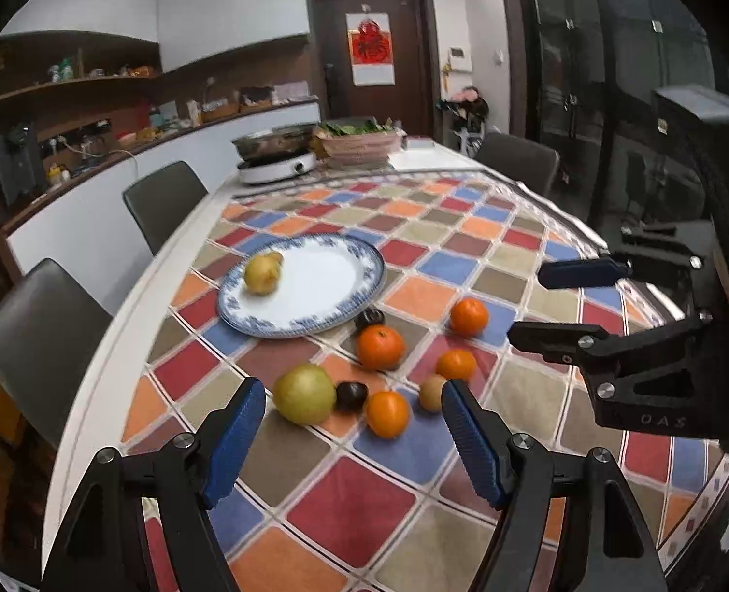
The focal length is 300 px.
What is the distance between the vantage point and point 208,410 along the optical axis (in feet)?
0.76

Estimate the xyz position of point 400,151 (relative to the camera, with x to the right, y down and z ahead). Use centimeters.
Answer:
(13.9, -54.2, 101.6)

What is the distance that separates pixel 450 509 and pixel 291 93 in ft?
7.55

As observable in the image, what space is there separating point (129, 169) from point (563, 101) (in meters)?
2.31

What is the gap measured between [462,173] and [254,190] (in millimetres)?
580

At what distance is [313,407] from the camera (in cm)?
20.0

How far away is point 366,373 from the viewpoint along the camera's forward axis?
0.26m

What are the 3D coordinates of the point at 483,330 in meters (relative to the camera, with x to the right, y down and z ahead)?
(0.123, 0.034, 0.288)

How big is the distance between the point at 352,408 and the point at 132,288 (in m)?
1.18

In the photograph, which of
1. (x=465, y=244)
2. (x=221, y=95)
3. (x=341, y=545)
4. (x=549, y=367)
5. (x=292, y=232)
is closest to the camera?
(x=341, y=545)

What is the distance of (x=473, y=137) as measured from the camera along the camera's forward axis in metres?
1.90

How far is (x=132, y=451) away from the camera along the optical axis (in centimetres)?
18.7

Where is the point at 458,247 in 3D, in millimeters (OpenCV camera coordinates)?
(139, -71, 420)

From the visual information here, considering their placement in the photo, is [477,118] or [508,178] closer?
[508,178]

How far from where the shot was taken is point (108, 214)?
794 mm

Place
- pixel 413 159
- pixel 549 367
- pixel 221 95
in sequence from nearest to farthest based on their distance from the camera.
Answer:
1. pixel 549 367
2. pixel 413 159
3. pixel 221 95

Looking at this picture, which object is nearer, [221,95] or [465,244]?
[465,244]

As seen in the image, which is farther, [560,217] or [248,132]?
[248,132]

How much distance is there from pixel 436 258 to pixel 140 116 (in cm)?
233.3

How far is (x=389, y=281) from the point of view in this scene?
0.36 metres

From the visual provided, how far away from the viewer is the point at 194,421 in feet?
0.73

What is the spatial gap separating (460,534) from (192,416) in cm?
24.3

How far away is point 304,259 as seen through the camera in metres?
0.41
